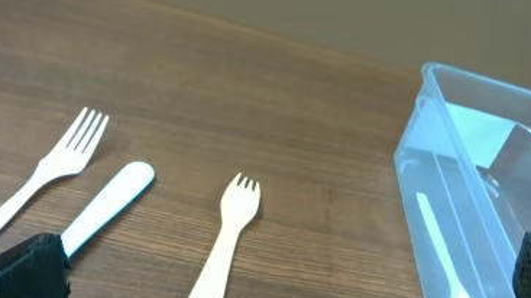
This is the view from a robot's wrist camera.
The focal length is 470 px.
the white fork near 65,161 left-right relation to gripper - Left.
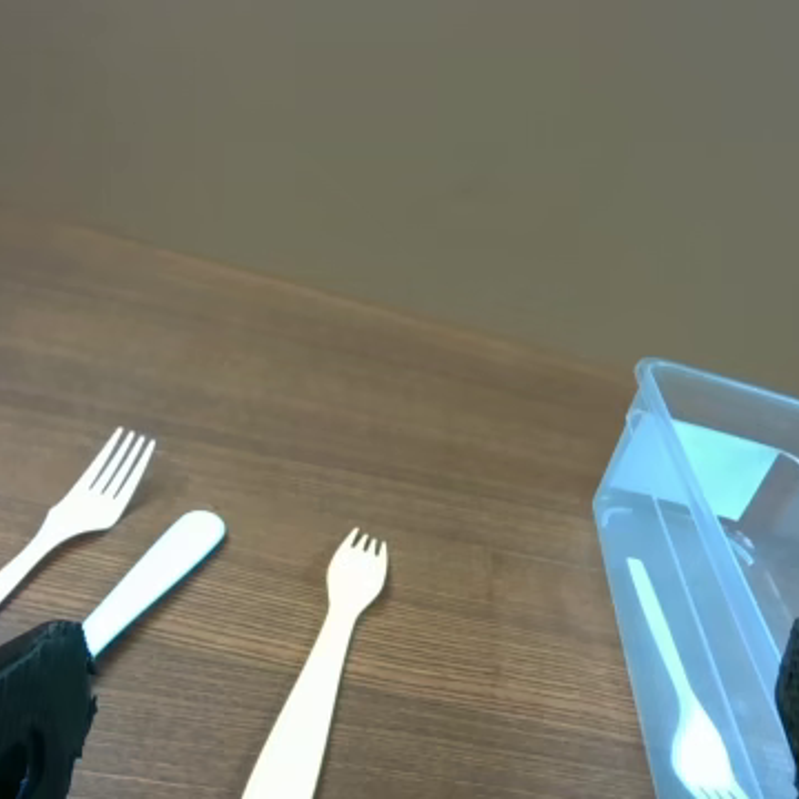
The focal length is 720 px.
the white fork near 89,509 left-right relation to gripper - Left.
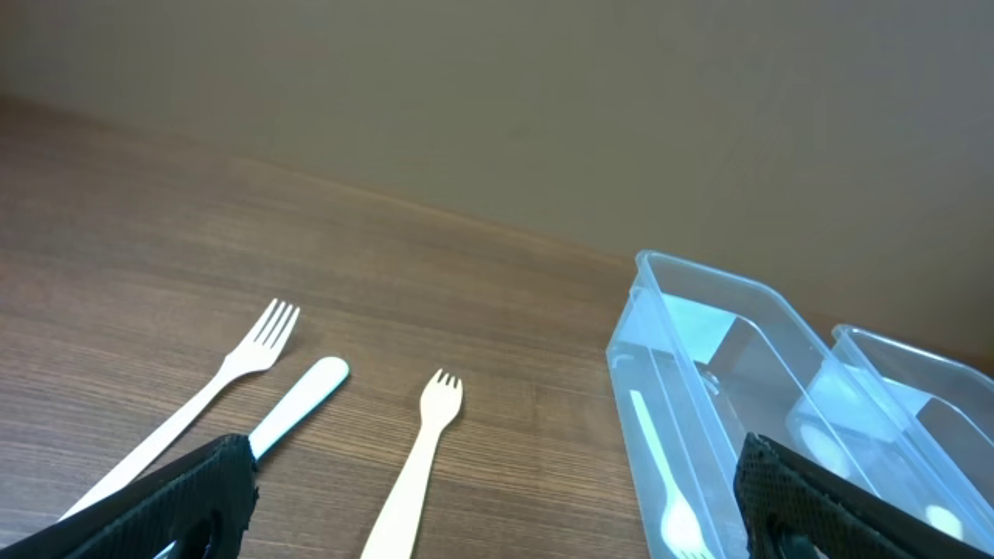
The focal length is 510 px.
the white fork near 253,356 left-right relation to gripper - Left.
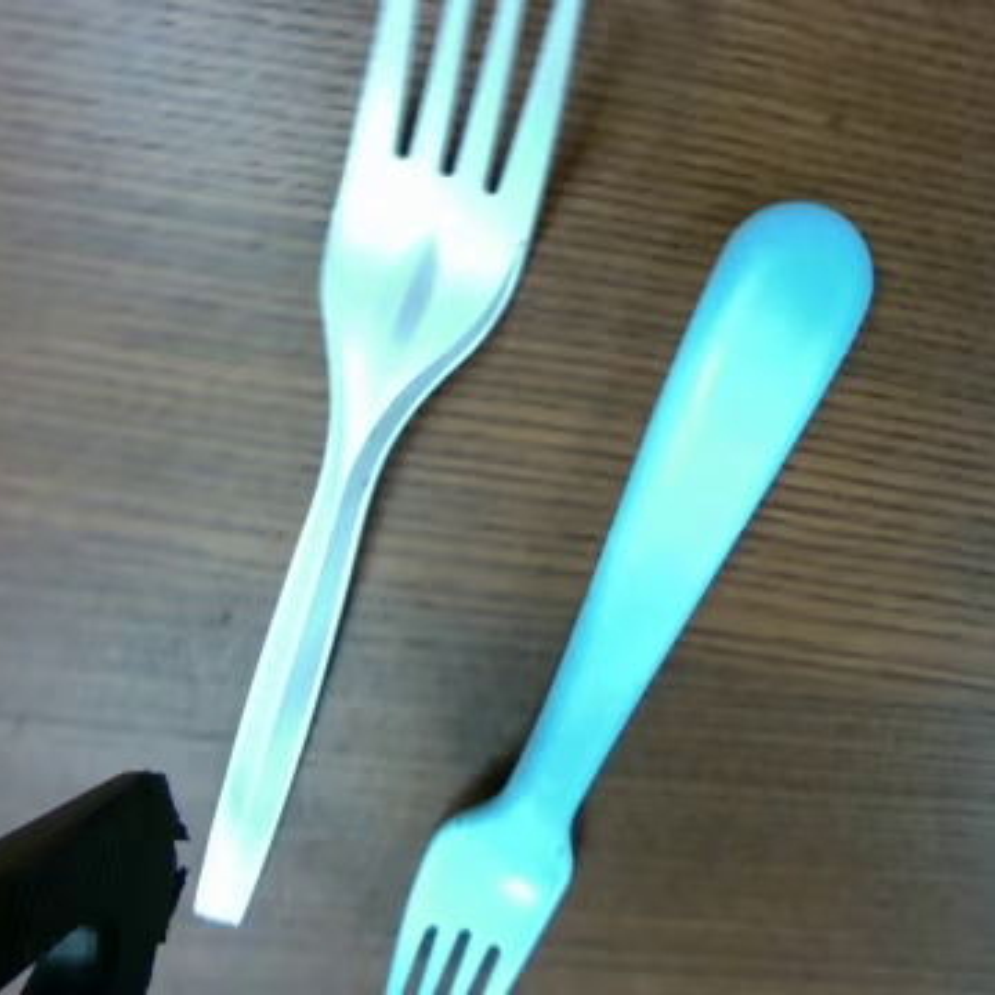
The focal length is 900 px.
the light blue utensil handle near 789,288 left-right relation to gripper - Right.
